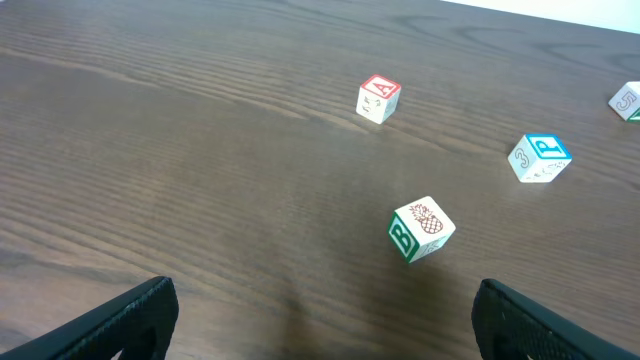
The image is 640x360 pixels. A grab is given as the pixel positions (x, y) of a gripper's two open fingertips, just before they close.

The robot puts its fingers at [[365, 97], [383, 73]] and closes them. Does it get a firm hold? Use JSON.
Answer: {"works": false, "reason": "finger_hits_object"}

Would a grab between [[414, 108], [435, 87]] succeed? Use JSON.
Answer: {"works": false, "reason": "misses"}

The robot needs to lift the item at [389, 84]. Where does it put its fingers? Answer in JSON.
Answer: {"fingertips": [[355, 94], [399, 118]]}

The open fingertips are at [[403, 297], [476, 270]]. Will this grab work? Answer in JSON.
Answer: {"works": false, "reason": "misses"}

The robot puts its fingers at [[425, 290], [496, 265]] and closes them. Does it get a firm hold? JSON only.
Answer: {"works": false, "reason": "misses"}

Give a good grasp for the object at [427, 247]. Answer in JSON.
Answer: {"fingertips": [[377, 199], [449, 286]]}

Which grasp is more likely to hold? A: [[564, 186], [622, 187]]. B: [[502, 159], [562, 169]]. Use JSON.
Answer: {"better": "B", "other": "finger_hits_object"}

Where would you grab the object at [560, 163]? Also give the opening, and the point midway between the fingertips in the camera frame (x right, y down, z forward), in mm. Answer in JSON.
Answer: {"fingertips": [[499, 153], [566, 178]], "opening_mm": 57, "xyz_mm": [186, -14, 285]}

